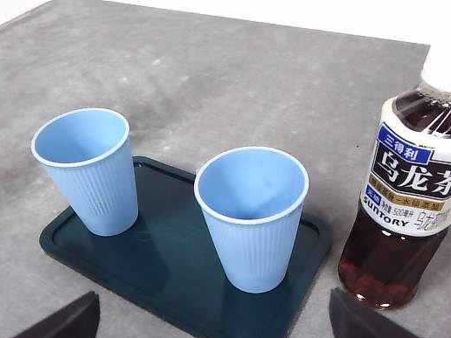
Looking down the gripper's axis, how far ahead of the tips is the tray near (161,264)?
A: 220 mm
B: 71 mm
C: 387 mm
D: 125 mm
A
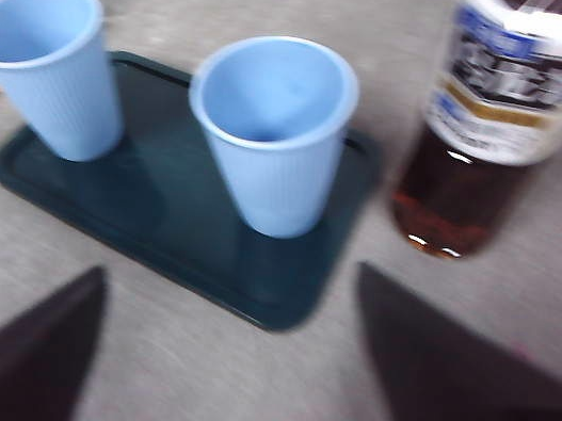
Looking down the gripper's axis, how far ahead of the tips is the tray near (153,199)?
A: 200 mm
B: 437 mm
A
